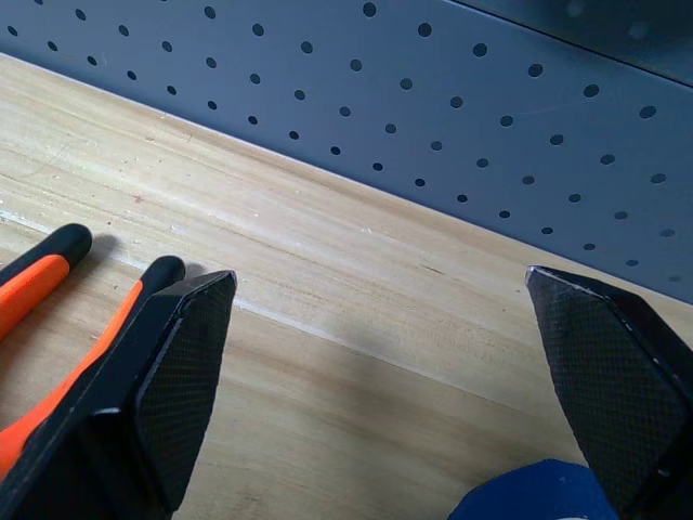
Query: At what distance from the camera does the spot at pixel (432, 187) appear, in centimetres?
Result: 24.3
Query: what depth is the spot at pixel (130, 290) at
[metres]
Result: 0.173
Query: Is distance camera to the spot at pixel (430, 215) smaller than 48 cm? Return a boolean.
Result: true
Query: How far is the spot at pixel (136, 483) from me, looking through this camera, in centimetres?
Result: 6.3
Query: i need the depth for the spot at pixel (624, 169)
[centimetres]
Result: 20.0
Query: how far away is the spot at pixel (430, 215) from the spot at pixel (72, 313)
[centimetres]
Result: 17.2
